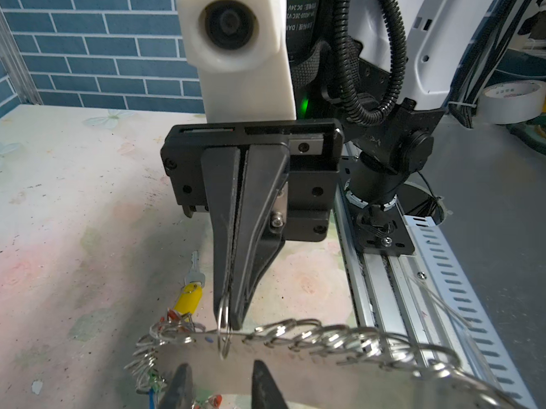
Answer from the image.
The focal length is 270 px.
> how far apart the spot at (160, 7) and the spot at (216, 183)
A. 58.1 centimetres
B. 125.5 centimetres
A. 58.1 centimetres
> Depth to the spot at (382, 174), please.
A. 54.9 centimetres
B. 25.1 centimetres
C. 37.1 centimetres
C. 37.1 centimetres
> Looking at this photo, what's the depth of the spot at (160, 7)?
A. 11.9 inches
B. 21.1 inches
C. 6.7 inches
B. 21.1 inches
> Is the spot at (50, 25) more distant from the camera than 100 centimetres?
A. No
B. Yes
A. No
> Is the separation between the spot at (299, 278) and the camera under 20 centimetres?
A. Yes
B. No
B. No
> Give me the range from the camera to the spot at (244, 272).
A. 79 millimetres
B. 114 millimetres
B. 114 millimetres
